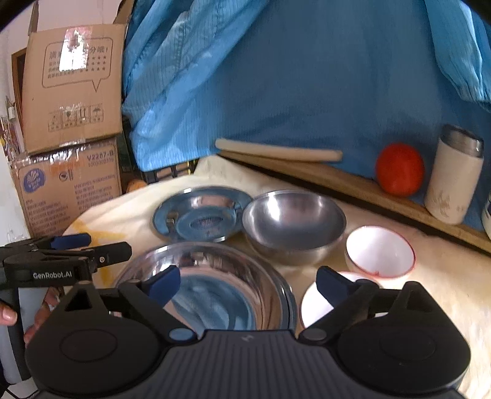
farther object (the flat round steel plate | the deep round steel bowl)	flat round steel plate
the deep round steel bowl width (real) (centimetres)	12
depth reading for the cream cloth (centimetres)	22
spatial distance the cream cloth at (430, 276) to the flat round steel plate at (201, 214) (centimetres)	35
